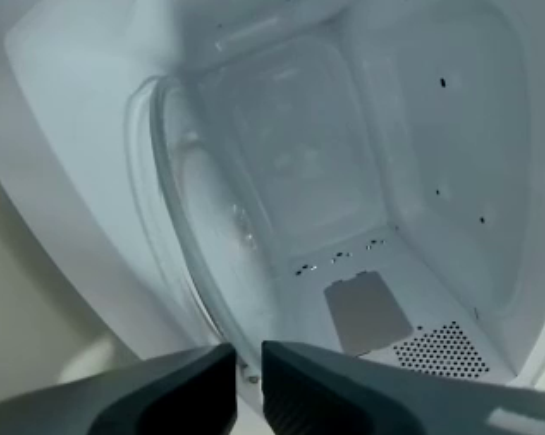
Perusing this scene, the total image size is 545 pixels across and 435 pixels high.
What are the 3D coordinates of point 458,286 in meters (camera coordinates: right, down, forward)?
(0.180, 0.065, 0.220)

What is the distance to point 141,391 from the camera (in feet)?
0.19

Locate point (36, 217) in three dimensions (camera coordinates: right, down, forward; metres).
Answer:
(-0.081, 0.000, 0.070)

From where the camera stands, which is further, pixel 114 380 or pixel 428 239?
pixel 428 239

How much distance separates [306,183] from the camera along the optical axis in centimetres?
32.0

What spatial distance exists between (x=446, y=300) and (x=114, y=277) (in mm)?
274

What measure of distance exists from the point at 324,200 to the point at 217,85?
7.39 inches

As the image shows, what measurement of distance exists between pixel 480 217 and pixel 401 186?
11.1 cm

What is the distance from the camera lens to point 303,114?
11.15 inches

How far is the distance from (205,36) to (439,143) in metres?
0.22

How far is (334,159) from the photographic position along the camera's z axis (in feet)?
1.01

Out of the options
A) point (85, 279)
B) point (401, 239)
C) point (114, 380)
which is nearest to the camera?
point (114, 380)

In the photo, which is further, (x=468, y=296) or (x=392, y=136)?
(x=392, y=136)

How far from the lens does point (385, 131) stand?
263 mm

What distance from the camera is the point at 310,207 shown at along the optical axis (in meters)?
0.33

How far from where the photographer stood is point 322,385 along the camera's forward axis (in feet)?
0.22

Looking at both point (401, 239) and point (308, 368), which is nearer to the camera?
point (308, 368)

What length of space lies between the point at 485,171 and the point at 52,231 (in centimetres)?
24.3

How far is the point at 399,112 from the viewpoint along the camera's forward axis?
228 millimetres

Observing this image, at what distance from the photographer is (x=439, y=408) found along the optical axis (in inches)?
1.90

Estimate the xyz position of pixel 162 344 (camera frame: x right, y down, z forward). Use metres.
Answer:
(-0.049, 0.058, 0.104)

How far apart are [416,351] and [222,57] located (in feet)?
1.09

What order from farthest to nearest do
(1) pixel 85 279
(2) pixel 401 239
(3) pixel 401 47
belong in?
(2) pixel 401 239, (3) pixel 401 47, (1) pixel 85 279
